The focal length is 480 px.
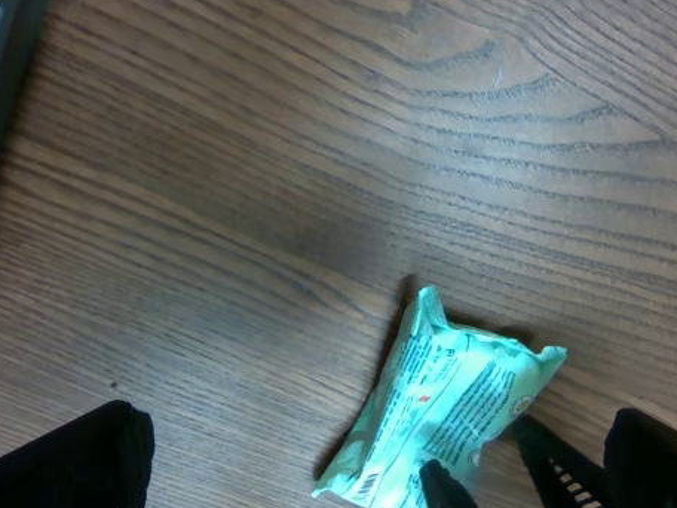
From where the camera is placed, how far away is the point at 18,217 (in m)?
0.222

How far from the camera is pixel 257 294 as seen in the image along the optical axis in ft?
0.761

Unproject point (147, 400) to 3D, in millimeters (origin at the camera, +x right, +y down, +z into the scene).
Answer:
(-94, 73, 246)

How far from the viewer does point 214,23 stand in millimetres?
202

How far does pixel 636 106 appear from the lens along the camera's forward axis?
0.690ft

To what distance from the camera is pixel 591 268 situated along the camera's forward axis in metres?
0.229

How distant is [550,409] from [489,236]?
0.338ft

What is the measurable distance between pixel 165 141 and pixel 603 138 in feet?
0.645

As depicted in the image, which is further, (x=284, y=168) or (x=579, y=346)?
(x=579, y=346)

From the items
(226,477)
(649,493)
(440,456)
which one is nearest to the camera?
(649,493)

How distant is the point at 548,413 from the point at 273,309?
0.511 feet

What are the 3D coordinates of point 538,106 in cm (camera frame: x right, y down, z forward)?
(9.0, -6.6, 21.0)

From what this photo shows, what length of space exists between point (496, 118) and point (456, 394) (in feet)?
0.410

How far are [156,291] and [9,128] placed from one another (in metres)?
0.090

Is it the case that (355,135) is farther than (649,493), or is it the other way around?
(355,135)

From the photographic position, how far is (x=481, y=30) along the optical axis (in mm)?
203

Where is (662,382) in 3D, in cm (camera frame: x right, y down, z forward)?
(17.5, 7.0, 24.6)

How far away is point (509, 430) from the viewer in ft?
0.827

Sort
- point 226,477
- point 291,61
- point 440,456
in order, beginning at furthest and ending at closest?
point 226,477 → point 440,456 → point 291,61

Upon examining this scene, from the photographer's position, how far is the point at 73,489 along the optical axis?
8.0cm

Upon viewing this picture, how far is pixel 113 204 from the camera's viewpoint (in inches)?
8.70

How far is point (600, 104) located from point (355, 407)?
0.187m

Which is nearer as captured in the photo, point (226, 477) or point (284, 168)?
point (284, 168)
